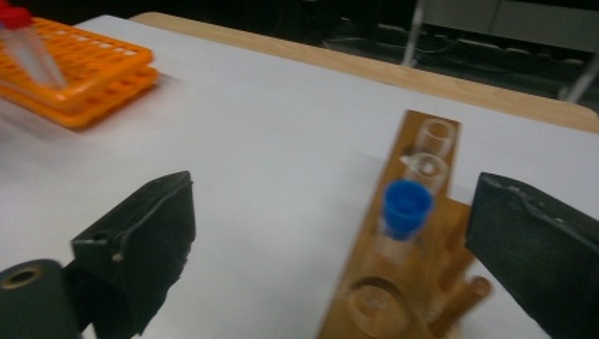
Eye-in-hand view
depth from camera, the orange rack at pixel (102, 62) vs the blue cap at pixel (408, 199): farther
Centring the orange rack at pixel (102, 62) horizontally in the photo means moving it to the right.
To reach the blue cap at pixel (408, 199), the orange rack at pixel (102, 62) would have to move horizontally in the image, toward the right.
